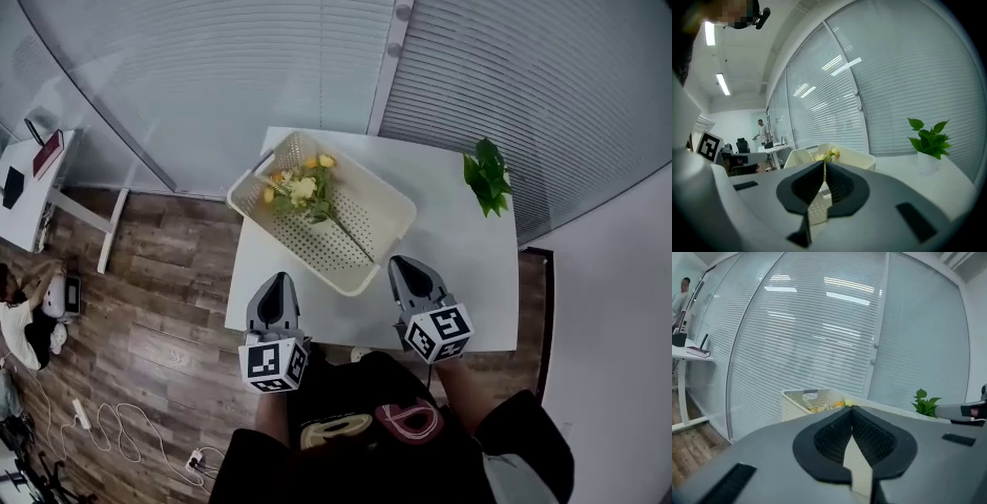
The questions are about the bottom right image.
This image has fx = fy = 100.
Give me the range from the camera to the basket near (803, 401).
Approximately 0.357 meters.
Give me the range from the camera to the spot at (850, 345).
Approximately 0.597 meters.
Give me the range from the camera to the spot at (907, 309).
Approximately 0.510 meters.
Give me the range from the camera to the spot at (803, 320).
Approximately 0.629 meters.
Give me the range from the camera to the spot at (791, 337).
Approximately 0.649 meters.
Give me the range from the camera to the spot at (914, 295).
Approximately 0.482 meters.
